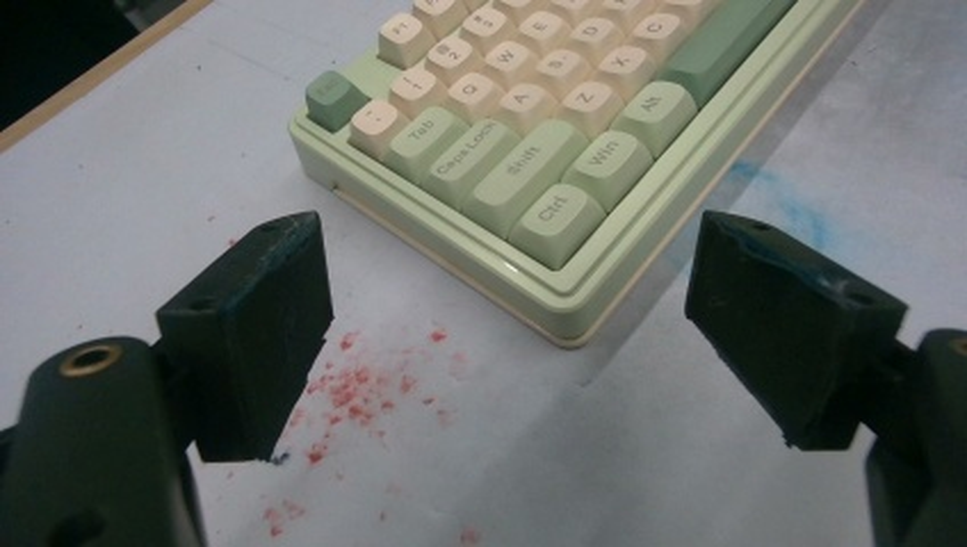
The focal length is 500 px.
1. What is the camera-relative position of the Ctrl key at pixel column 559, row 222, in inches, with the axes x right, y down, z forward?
(0.8, -0.5, 5.2)
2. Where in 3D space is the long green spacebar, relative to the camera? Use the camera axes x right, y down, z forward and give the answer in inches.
(2.7, -2.6, 5.9)
